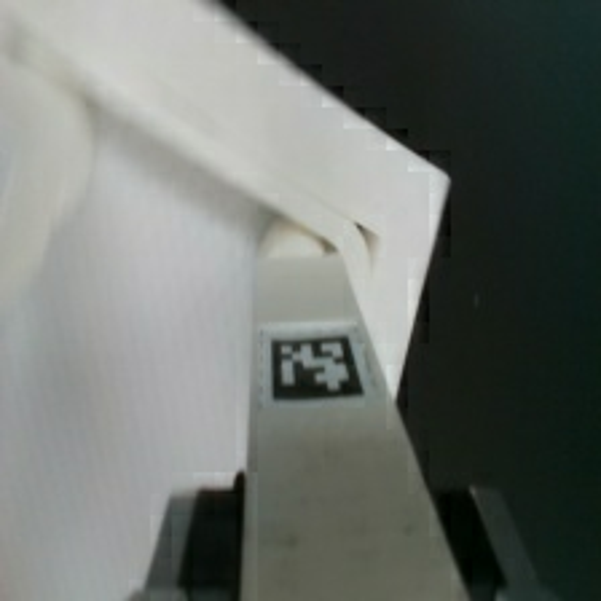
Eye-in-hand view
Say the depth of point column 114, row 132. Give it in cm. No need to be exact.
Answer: roughly 17 centimeters
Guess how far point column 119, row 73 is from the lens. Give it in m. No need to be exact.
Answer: roughly 0.14 meters
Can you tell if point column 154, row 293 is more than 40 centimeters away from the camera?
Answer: nope
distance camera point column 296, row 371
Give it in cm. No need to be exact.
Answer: roughly 9 centimeters
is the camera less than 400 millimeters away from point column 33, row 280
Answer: yep
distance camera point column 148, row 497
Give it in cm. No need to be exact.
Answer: roughly 20 centimeters
